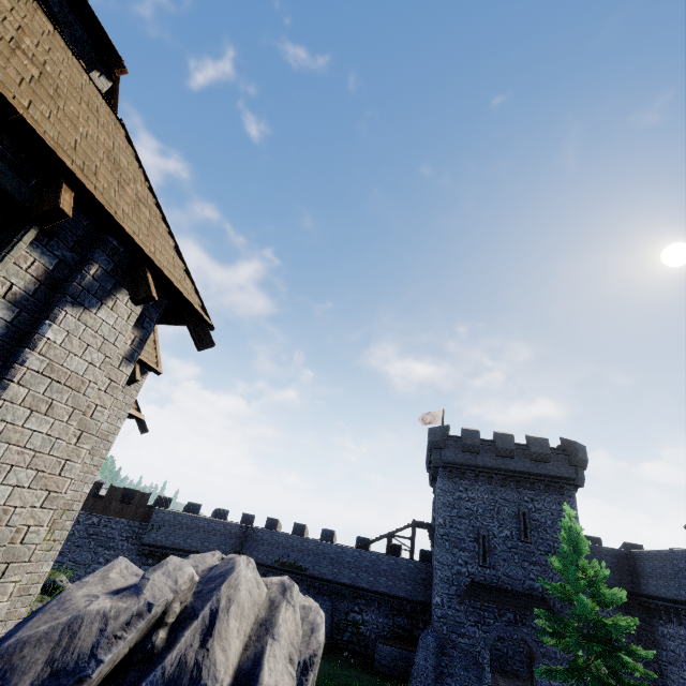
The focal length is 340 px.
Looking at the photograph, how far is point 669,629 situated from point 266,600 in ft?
96.6

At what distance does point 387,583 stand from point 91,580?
91.7 feet

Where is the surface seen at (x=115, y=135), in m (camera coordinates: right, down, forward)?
(-3.91, -3.56, 5.89)

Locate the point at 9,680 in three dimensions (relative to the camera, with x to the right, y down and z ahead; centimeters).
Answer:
(-371, 375, 381)

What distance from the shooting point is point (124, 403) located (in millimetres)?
8453

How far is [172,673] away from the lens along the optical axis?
4.68 m

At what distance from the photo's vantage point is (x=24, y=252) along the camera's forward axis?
381 cm

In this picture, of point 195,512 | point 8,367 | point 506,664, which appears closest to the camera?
point 8,367

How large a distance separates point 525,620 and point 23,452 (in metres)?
29.7

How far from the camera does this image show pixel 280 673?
5121 millimetres

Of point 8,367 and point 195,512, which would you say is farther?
point 195,512

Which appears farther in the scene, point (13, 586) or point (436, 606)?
point (436, 606)

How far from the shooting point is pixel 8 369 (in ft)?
11.8

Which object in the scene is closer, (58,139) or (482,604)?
(58,139)

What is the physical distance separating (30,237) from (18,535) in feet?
11.0

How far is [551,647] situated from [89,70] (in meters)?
34.8

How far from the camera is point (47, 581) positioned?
1155 cm

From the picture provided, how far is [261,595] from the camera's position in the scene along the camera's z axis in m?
6.26

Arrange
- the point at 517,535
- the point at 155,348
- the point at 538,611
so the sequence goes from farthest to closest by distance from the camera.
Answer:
the point at 517,535 → the point at 538,611 → the point at 155,348

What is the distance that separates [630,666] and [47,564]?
22.4m

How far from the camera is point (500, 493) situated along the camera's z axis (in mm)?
26500

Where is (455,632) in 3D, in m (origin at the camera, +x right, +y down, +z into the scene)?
(7.45, 19.28, 22.81)

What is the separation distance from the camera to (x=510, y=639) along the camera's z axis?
2798 cm
